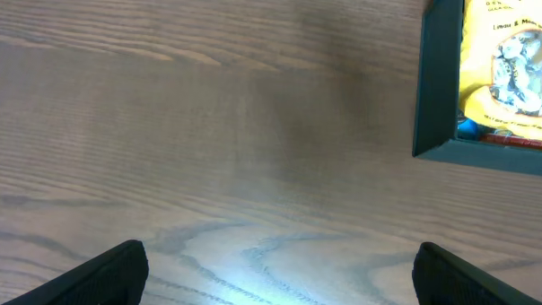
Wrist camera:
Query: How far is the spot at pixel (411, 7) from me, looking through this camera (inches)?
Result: 14.0 inches
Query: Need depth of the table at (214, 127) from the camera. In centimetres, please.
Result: 34.1 centimetres
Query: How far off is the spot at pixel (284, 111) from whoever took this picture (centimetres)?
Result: 34.0 centimetres
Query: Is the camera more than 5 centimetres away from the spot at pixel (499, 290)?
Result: Yep
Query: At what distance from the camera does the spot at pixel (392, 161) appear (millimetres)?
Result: 319 millimetres
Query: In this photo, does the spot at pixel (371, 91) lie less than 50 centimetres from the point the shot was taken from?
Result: Yep
